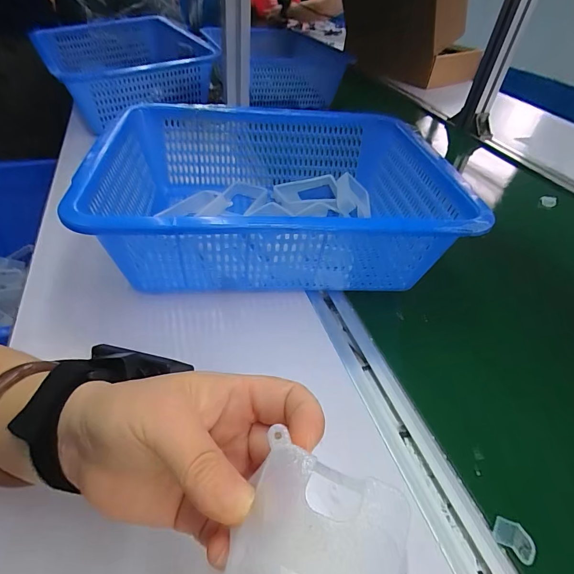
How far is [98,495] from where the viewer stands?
0.170m

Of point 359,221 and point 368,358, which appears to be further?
point 368,358

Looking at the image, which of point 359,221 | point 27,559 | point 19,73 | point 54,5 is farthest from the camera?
point 54,5

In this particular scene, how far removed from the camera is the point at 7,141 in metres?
1.126

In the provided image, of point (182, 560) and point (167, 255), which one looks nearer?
point (182, 560)

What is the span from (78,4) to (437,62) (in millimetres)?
1130

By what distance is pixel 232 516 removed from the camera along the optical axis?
0.438 feet

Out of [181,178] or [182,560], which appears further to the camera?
[181,178]

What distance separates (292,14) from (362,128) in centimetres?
176.8

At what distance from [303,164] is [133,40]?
0.718 meters

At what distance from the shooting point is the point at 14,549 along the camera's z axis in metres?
0.219

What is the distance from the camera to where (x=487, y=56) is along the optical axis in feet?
2.680

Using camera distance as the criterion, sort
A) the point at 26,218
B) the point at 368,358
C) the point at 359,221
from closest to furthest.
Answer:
1. the point at 359,221
2. the point at 368,358
3. the point at 26,218

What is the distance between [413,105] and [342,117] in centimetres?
75.2

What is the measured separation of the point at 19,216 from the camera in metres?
0.786

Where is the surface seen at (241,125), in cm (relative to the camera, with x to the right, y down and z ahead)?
(-6.7, -23.5, 53.6)

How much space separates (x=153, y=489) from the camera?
0.568 ft

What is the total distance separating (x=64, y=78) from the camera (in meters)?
0.631

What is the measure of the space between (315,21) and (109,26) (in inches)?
51.75

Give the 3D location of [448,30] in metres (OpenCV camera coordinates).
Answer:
(0.481, -0.767, 1.142)

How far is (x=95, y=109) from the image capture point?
0.681 metres

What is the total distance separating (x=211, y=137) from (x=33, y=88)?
84.3cm

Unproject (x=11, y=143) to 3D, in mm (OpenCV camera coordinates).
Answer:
(-870, -453, 1126)
